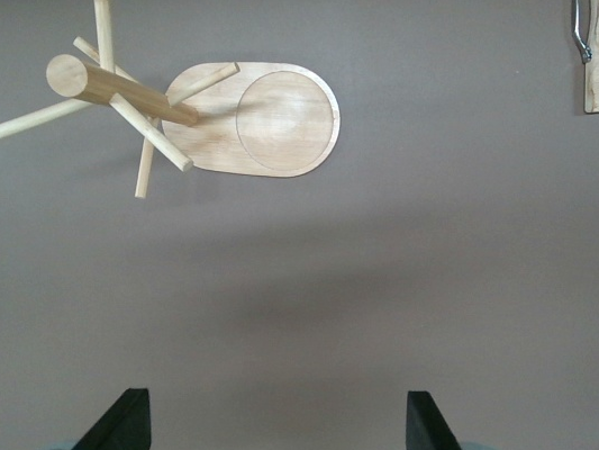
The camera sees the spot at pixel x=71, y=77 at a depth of 10.5in.
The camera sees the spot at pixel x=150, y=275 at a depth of 22.8in.
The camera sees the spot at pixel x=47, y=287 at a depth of 22.9in.
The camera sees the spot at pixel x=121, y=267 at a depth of 22.7in.
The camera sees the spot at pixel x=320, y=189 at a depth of 22.0in.
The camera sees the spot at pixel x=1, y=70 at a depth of 21.1in.
